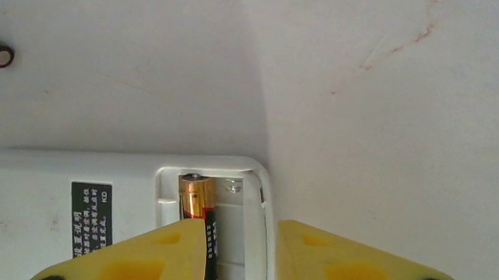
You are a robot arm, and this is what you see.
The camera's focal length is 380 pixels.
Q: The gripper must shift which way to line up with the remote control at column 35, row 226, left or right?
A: left
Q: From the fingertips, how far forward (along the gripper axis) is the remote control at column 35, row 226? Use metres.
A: 0.032
